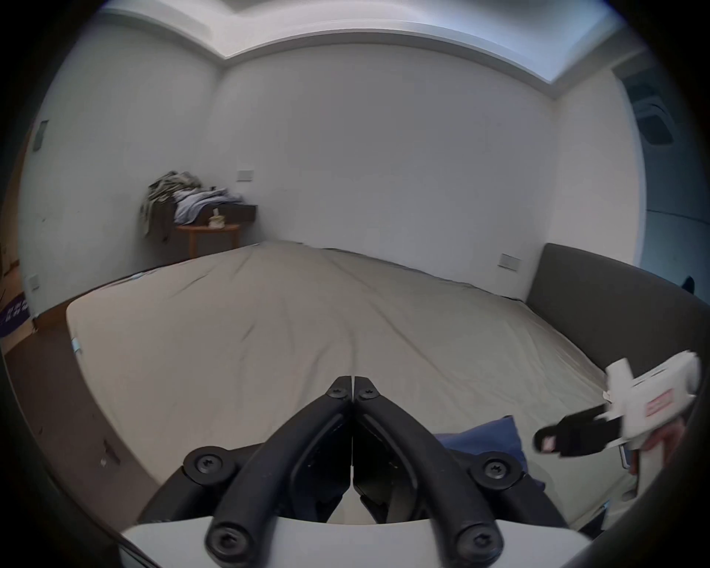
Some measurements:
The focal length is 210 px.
### the depth at the point at (401,382)? Report lengths in inches.
Roughly 15.9 inches.

### What's the front-to-back distance from the point at (525,188) to the point at (212,183), relative to the camera? Report lengths in inches.
Roughly 18.4 inches.

### Give the 3D distance separating the point at (525,188) and the point at (401,382). Report lengths in inches.
Roughly 63.6 inches.

### I need to know if the point at (332,207) is closer than 80 inches to the camera.
Yes.

### Depth order question: does the point at (410,395) come after the point at (340,110) going away from the camera?
No.

### Estimate the distance that separates the point at (212,183) and the point at (490,378). Report lengths in inches.
Roughly 94.3 inches.

